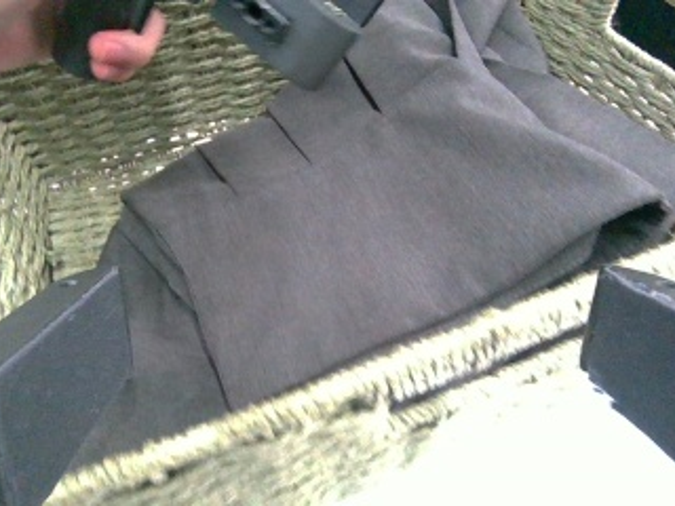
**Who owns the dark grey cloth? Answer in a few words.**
Can't tell from the photo.

**Between pixel (344, 173) and pixel (560, 294), which is further from where the shot was taken?**
Pixel (344, 173).

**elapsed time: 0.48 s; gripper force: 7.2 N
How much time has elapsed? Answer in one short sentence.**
The elapsed time is 0.48 s.

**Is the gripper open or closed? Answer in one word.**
Open

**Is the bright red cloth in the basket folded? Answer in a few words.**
The cloth is dark grey, not red.

**Can you see whether pixel (152, 332) or pixel (648, 119) is farther from the camera?**
Pixel (648, 119).

